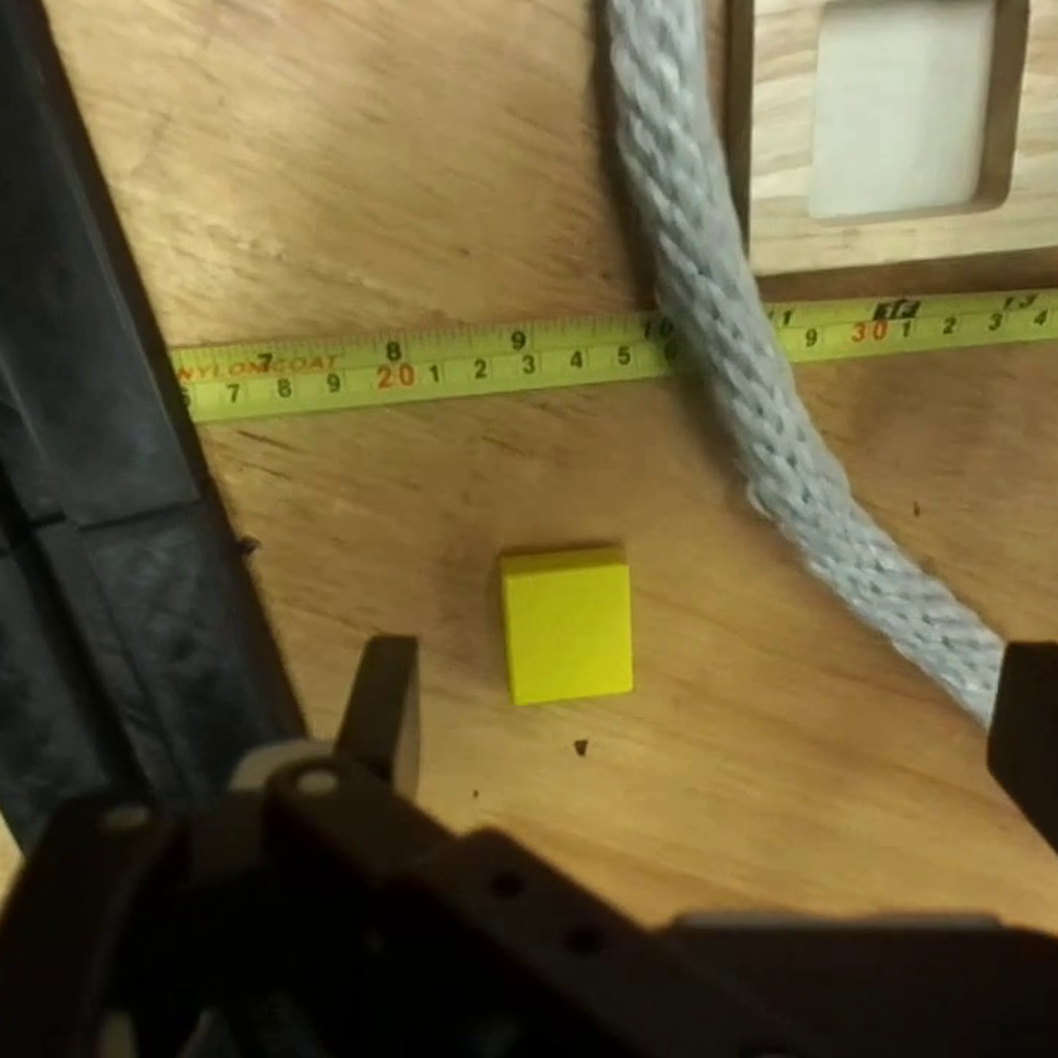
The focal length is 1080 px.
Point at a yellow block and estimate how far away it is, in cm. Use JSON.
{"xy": [567, 625], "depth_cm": 23.1}
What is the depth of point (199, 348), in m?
0.208
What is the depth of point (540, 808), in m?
0.263
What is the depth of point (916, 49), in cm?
19.9
